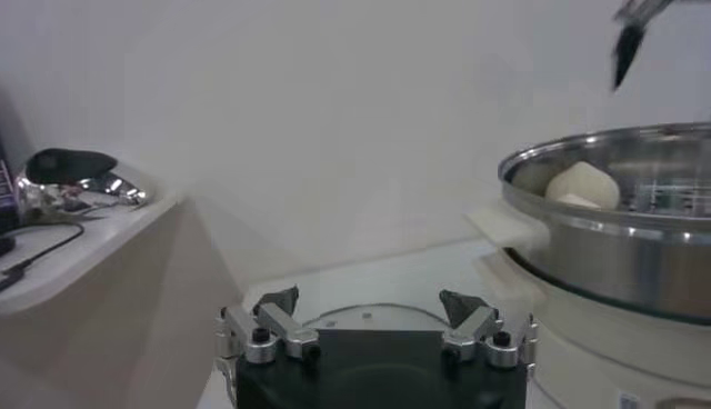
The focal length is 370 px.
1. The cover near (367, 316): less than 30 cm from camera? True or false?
False
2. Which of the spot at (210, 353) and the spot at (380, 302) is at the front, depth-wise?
The spot at (380, 302)
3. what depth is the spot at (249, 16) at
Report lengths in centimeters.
56.8 cm
